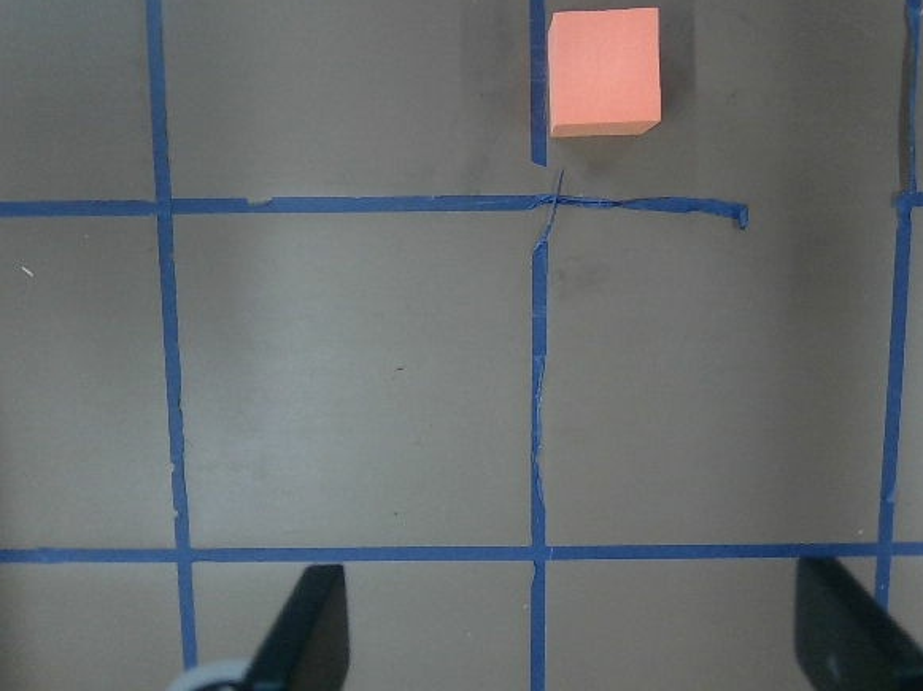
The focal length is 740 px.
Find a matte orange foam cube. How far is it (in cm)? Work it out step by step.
Location: (601, 51)
Opposite edges: (550, 74), (658, 71)
Size in pixels = √((658 − 550)² + (74 − 71)²) = 108 px
True size ≈ 6.0 cm
Distance = focal length × true size / size in pixels = 740 × 6.0 / 108 = 41.1 cm
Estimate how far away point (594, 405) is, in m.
0.49
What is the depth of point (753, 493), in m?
0.50
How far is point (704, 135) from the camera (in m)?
0.47
